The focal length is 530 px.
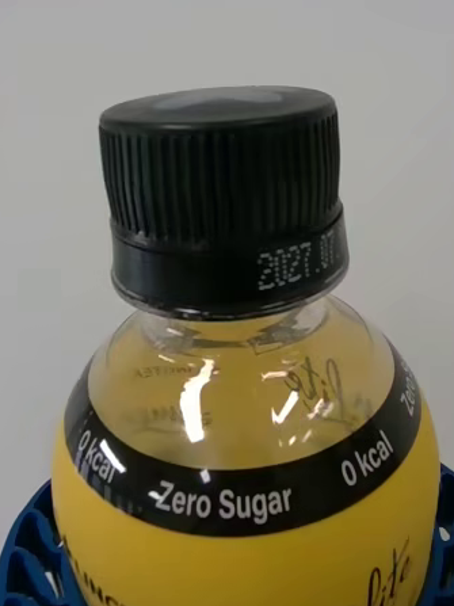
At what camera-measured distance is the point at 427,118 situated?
1.035 ft

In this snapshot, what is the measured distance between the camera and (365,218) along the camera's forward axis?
12.76 inches

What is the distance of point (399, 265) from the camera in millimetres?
316

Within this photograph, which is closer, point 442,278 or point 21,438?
point 442,278

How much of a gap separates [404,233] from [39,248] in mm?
243

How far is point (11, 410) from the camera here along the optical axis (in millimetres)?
386

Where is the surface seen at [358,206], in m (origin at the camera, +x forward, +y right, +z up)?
(0.325, 0.082, 0.060)

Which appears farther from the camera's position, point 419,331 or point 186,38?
point 186,38

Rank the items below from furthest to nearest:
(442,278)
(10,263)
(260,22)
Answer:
(10,263)
(260,22)
(442,278)

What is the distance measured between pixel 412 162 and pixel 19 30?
282mm

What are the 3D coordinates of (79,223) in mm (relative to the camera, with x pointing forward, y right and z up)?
(366, -101, 55)

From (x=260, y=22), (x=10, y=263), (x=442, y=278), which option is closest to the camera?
(x=442, y=278)

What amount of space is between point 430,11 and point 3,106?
292 mm

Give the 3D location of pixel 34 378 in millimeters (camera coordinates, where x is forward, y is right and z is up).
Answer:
(382, -134, -52)

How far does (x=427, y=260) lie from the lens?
0.312 m

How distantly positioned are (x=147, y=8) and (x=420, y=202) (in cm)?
22.6

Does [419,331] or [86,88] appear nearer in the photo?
[419,331]

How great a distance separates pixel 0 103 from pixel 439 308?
323 mm

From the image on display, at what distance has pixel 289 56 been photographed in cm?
33.6

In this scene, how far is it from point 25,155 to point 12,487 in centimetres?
23.1

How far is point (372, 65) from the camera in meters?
0.324

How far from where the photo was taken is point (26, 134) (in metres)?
0.367

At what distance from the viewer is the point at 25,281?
0.376 m
